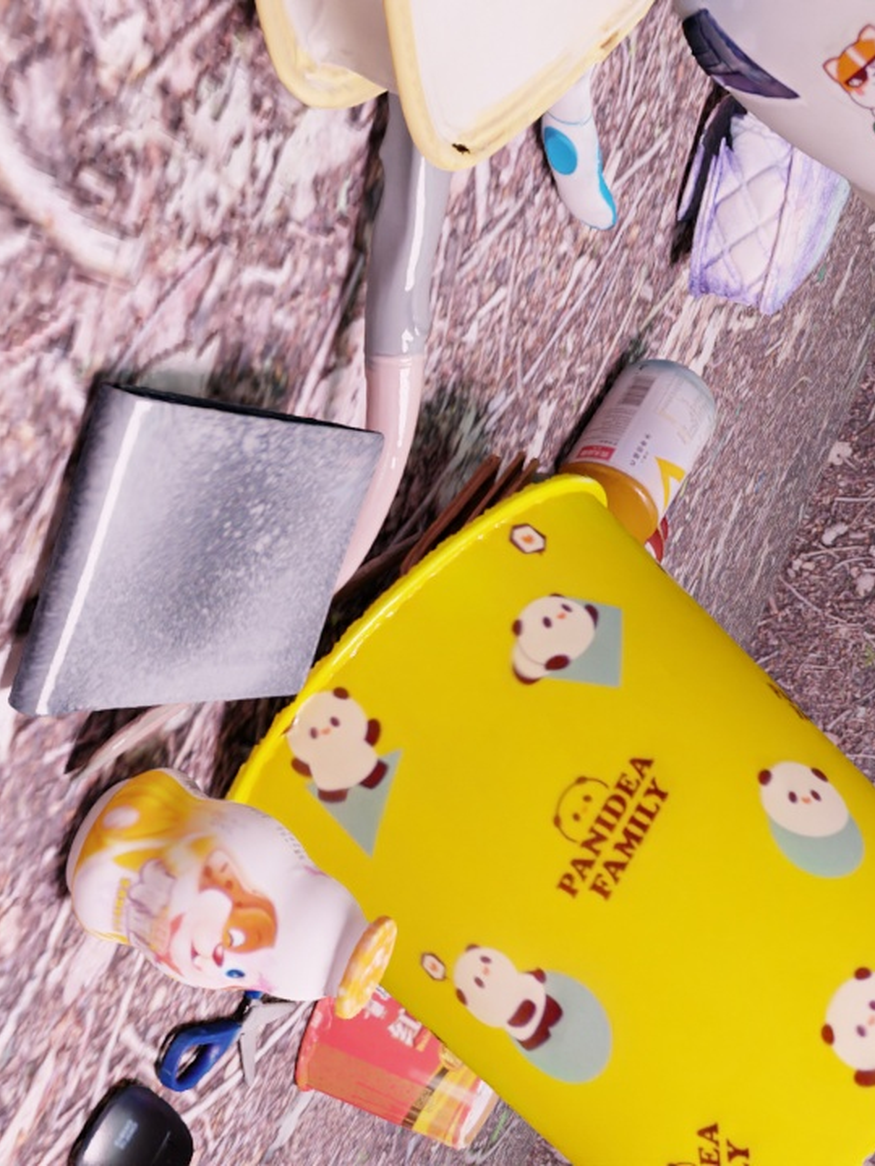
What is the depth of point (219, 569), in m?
0.444
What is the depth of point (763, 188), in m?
0.901
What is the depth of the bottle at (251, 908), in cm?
50.0
